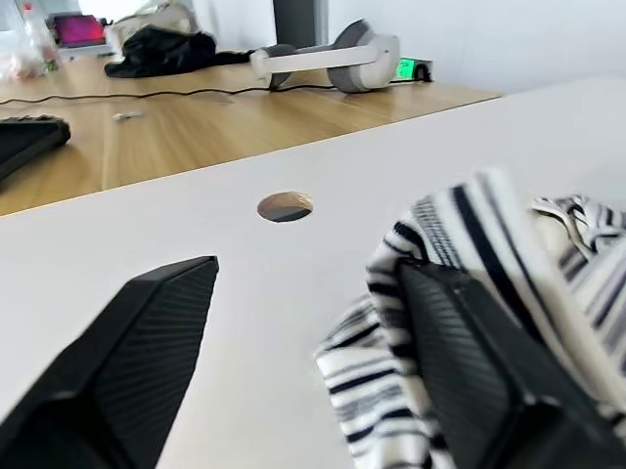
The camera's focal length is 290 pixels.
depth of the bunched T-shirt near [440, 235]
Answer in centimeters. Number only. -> 8.6
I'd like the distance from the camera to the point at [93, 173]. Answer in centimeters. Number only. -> 33.3
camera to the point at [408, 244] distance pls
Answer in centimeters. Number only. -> 8.9
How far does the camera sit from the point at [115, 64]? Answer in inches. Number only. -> 35.5
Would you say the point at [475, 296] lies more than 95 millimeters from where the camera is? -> Nope.
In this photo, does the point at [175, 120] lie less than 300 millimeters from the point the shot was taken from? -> Nope.
